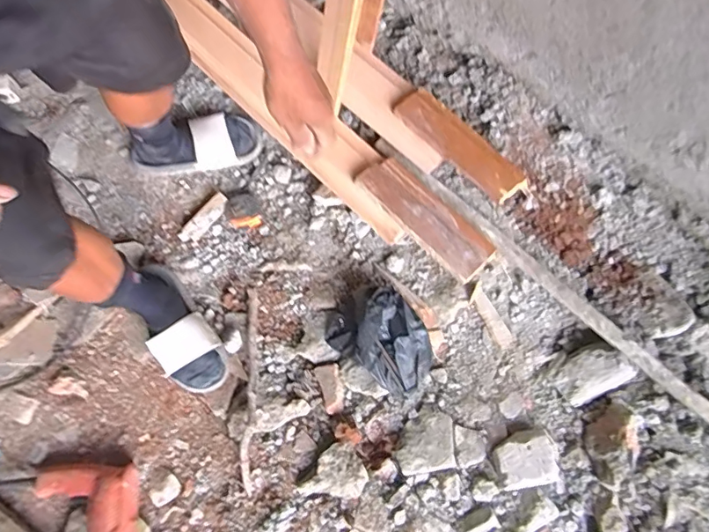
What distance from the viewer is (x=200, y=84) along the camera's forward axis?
41.60 inches

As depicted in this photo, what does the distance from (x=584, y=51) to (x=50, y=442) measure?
1.157 m

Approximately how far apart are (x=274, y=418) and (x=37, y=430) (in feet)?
1.428

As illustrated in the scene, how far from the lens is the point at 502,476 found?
818 mm

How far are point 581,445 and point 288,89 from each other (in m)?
0.803

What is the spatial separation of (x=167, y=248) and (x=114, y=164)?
22.7cm

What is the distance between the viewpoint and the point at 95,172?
3.393ft

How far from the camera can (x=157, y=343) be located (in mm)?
881

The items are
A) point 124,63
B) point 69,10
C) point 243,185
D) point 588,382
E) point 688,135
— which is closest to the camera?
point 69,10

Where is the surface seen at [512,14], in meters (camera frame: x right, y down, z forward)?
(0.282, -0.448, 0.874)

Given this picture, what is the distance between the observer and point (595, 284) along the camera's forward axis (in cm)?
96.4

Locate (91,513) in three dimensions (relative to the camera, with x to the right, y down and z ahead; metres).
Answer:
(-0.430, 0.405, 0.801)

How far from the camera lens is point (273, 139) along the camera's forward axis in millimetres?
1017

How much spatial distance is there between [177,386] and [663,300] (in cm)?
93.4

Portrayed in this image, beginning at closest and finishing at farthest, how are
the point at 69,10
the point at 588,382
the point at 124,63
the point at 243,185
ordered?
the point at 69,10 → the point at 124,63 → the point at 588,382 → the point at 243,185

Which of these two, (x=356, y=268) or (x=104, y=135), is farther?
(x=104, y=135)

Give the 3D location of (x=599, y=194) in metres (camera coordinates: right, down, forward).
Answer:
(0.485, -0.142, 0.970)

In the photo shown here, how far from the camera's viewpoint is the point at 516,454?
2.704 feet

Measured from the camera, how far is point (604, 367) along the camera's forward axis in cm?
87.2

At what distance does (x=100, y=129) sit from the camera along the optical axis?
1056 millimetres

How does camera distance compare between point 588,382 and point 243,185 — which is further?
point 243,185

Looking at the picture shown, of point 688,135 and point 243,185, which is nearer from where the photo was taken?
point 688,135

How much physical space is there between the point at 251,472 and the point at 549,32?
36.24 inches
